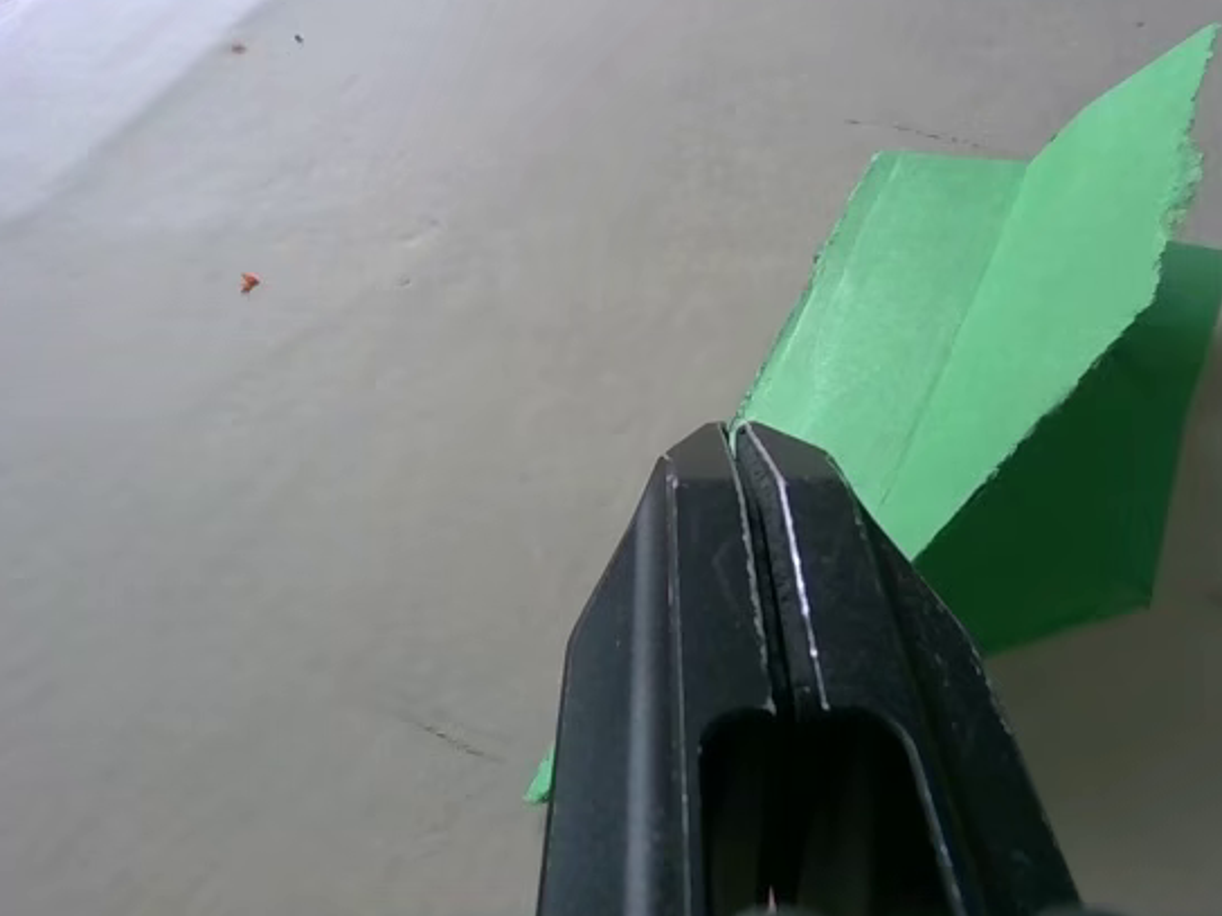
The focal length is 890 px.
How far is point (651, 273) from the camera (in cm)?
17.1
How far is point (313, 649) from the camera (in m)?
0.13
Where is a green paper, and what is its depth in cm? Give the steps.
Location: (975, 280)
Opposite edges: (816, 268), (1201, 363)
Size in pixels = √((1201 − 816)² + (363 − 268)²) = 397 px
Real size ≈ 7.3 cm
Depth = focal length × real size / size in pixels = 890 × 7.3 / 397 = 16.4 cm
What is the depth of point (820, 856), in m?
0.06
